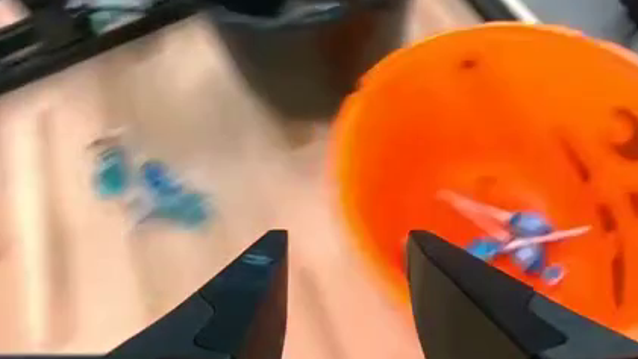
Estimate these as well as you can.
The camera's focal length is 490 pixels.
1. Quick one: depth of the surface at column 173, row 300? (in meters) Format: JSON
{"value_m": 0.367}
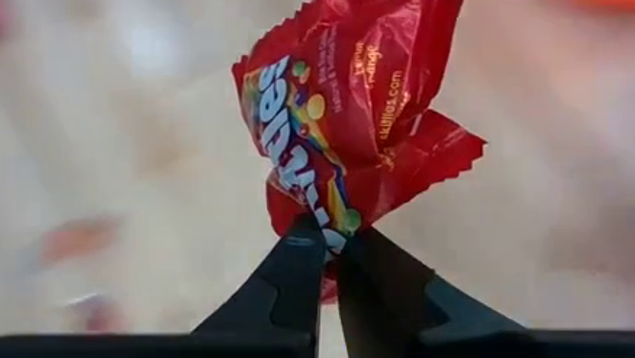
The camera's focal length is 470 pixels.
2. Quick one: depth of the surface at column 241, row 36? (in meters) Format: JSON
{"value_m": 0.336}
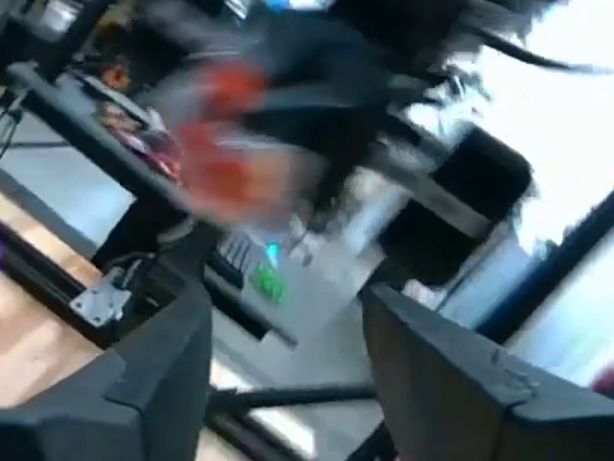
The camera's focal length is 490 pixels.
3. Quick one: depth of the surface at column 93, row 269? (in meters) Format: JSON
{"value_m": 0.771}
